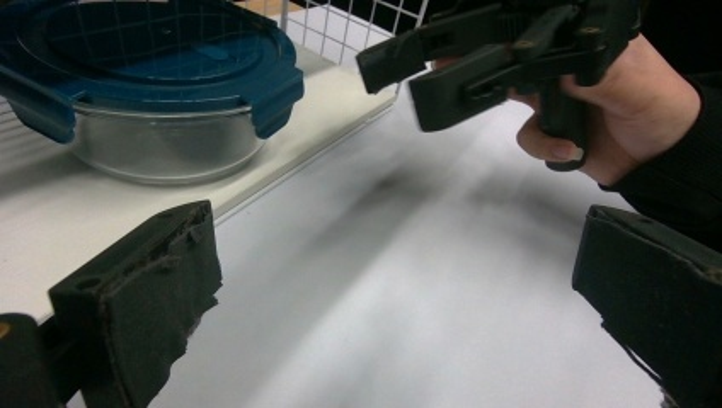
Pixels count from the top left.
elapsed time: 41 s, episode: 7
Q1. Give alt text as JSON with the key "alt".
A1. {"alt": "Gripper view of a clear container with a blue lid and a hand holding a black gripper"}

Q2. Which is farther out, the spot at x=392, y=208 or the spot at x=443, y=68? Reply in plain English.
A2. Measured from the camera, the farther of the spot at x=392, y=208 and the spot at x=443, y=68 is the spot at x=392, y=208.

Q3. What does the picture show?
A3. A gripper's dark jaws frame a white surface, with a lidded clear container near a white wire rack and a hand holding another black gripper.

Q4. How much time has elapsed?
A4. 41 seconds

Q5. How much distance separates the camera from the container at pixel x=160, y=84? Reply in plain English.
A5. The depth of the container at pixel x=160, y=84 is 17.7 cm.

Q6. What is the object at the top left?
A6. It is a clear container with a blue lid.

